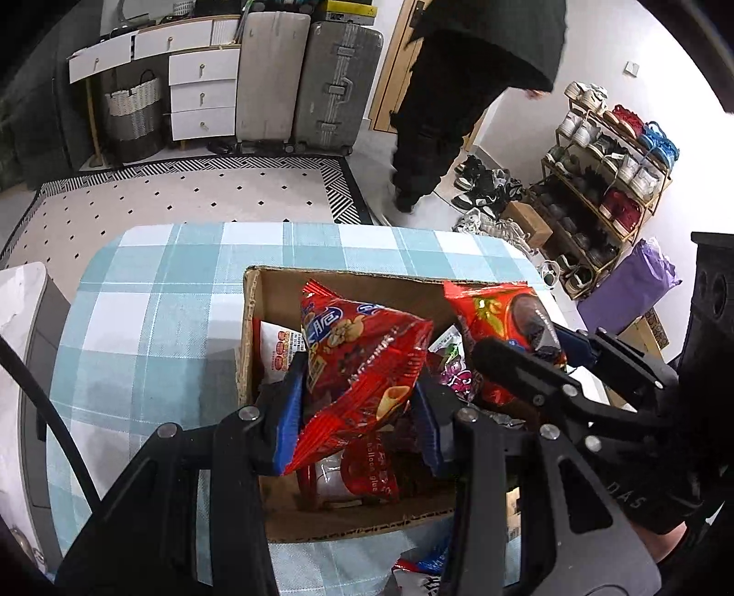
Give me the depth of point (546, 213). Roughly is fine.
1327 mm.

Give me the depth of point (261, 366). Roughly is fine.
181 mm.

Give me the depth of point (446, 464). Roughly is fine.
66 mm.

Give me the depth of point (376, 378). Roughly is fine.
94 mm.

